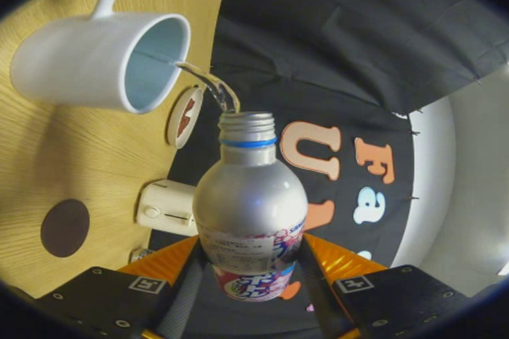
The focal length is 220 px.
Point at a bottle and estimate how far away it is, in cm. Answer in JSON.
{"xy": [250, 203], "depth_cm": 10.1}
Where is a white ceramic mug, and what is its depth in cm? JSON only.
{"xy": [95, 61], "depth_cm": 8.4}
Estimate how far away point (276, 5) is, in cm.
58.3
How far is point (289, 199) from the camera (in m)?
0.107
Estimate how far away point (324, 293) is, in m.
0.078
